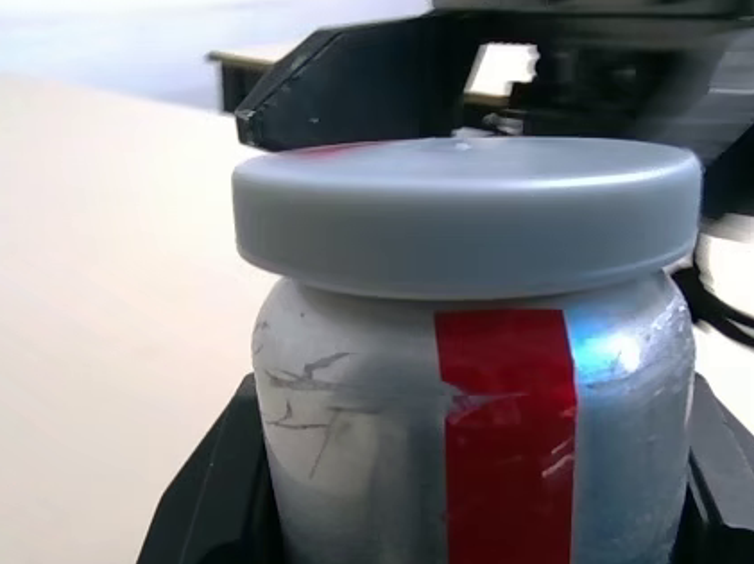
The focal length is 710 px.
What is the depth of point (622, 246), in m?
0.073
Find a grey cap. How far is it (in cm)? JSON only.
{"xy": [466, 213], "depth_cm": 7.0}
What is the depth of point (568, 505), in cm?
7.7
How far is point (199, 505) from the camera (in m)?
0.088
